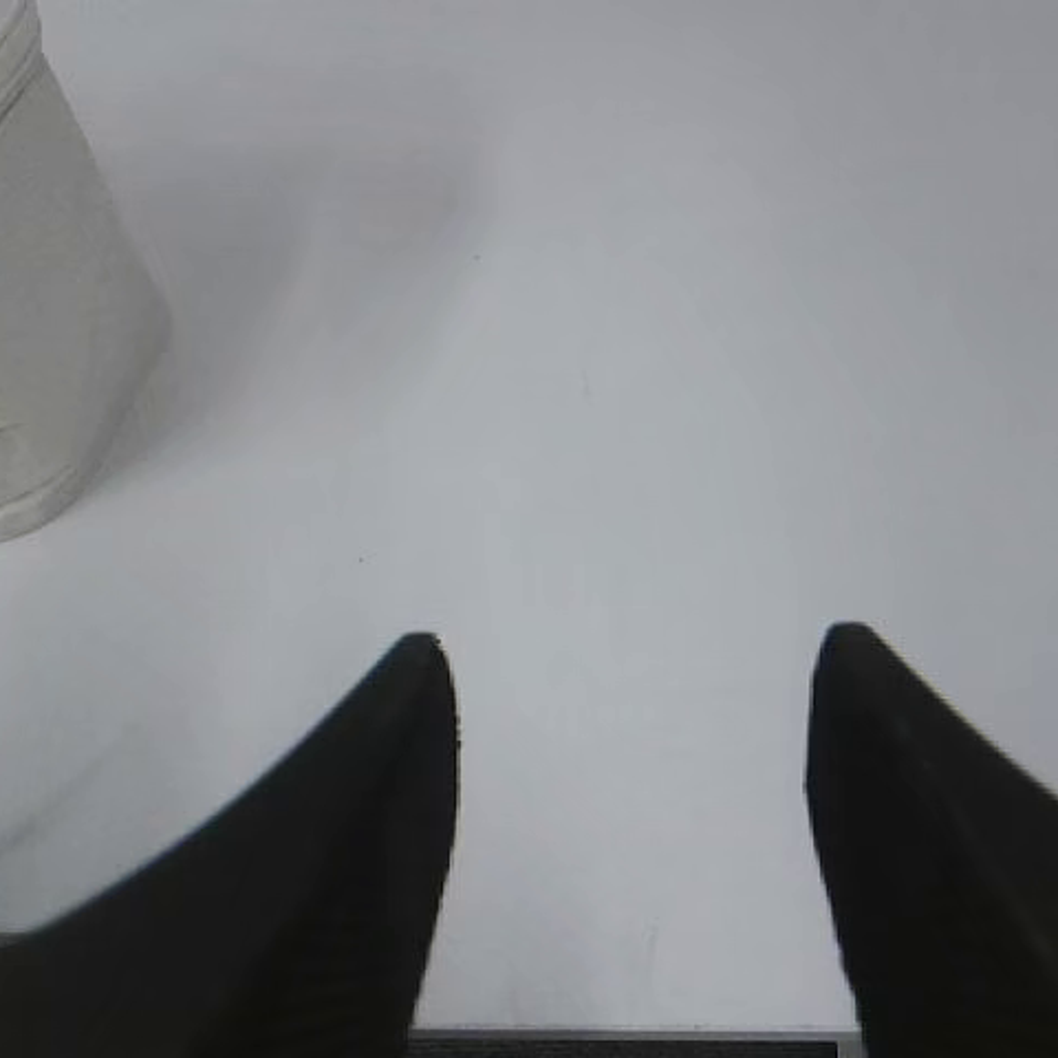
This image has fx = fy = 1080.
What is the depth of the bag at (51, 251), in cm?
35.9
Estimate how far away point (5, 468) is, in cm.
36.6
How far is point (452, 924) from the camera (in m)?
0.299
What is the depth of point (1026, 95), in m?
0.512
